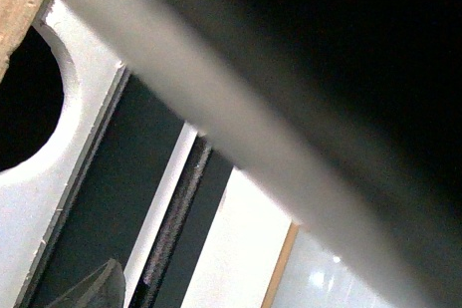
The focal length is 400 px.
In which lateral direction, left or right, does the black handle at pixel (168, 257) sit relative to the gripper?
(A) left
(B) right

A

